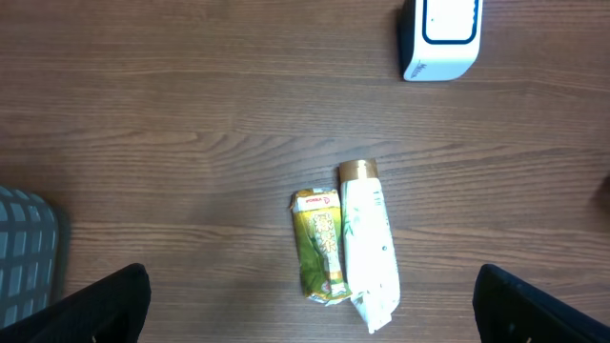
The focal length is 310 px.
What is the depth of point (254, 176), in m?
0.41
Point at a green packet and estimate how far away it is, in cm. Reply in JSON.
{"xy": [316, 205], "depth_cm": 37.3}
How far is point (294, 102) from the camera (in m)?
0.43
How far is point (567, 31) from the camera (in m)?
0.48
